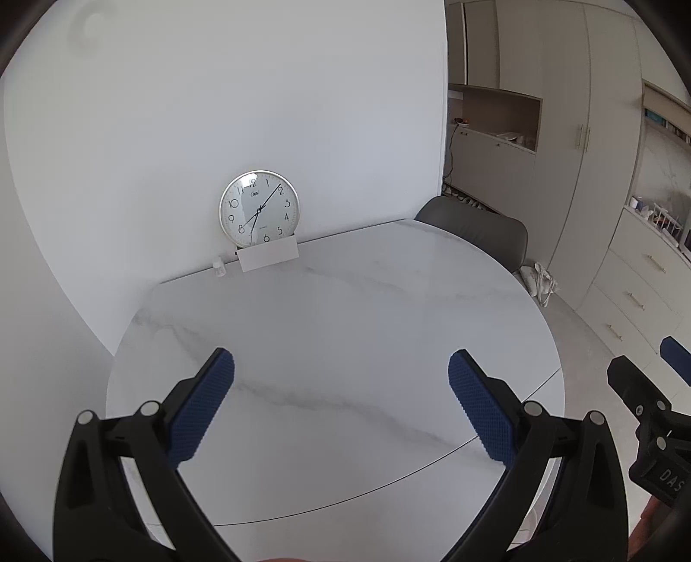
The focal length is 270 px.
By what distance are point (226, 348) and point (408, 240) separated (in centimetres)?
65.6

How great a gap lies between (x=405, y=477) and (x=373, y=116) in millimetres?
917

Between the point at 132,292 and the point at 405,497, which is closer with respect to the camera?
the point at 405,497

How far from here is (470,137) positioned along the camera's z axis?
1951 mm

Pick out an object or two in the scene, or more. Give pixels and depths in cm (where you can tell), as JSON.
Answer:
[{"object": "silver-rimmed clock", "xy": [259, 209], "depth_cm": 77.8}, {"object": "round marble-look table", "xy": [345, 311], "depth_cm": 65.2}, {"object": "white wall", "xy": [215, 108], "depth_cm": 54.9}, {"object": "small clear bottle", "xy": [219, 266]}, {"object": "white card", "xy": [268, 256], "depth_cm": 81.9}]

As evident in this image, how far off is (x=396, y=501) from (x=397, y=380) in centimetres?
24.0

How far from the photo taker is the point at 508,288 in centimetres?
66.2

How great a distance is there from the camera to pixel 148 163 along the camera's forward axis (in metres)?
0.557

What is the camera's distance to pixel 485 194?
204.7 centimetres

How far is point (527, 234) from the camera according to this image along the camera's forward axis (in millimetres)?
783

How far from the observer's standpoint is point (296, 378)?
51.3 centimetres

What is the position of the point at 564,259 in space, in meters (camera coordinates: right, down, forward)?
(1.628, -0.150, 1.429)

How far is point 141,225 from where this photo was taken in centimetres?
65.3

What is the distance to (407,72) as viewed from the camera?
0.647 metres

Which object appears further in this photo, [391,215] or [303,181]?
[391,215]

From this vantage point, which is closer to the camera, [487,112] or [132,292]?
[132,292]

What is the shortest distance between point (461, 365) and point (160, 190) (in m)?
0.834

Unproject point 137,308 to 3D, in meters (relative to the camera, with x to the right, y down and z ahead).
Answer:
(-0.777, 0.108, 0.807)
